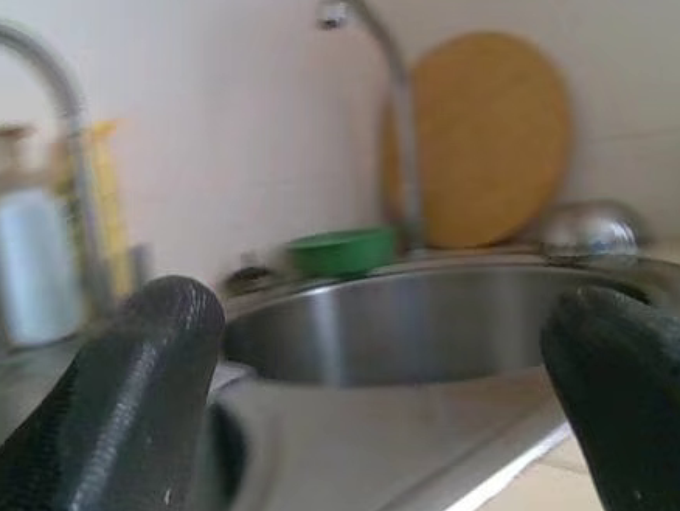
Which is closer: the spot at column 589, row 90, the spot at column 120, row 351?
spot at column 120, row 351
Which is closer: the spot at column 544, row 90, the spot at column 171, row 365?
spot at column 171, row 365
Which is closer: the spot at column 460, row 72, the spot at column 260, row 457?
spot at column 260, row 457
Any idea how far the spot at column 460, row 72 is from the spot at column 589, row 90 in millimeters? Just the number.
172
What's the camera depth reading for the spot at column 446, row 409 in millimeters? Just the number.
342
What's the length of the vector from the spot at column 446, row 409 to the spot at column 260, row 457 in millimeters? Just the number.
101
